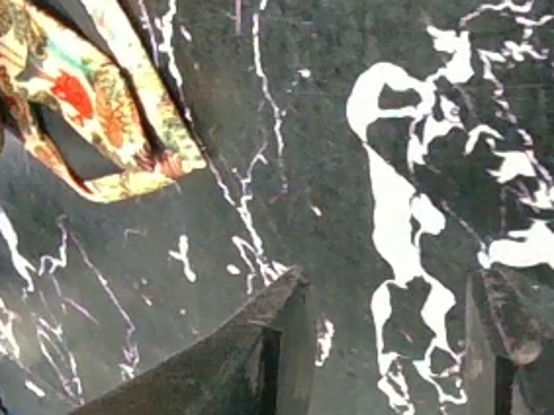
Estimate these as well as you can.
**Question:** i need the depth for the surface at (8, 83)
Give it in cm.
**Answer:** about 22.5 centimetres

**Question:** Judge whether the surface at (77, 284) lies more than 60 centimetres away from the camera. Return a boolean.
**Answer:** false

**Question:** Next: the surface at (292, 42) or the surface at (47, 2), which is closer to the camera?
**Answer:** the surface at (292, 42)

